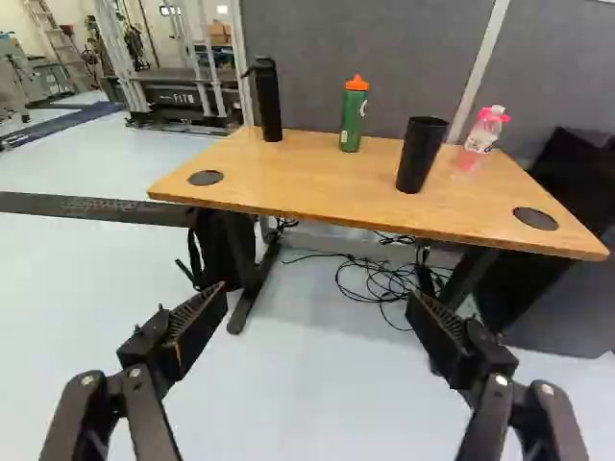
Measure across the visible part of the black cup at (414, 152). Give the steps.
Physical size: about 7.2 cm
Endpoints: (403, 149), (434, 159)
Size in the image = sqrt((434 - 403)^2 + (159 - 149)^2) = 33 px
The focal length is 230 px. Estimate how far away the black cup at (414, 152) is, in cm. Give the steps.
Depth = focal length * physical size / size in the image = 230 * 7.2 / 33 = 50.2 cm
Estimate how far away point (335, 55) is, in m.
0.78
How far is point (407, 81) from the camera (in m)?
0.79
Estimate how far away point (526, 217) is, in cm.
51.0
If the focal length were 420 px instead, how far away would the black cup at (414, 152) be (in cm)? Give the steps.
Depth = focal length * physical size / size in the image = 420 * 7.2 / 33 = 91.6 cm
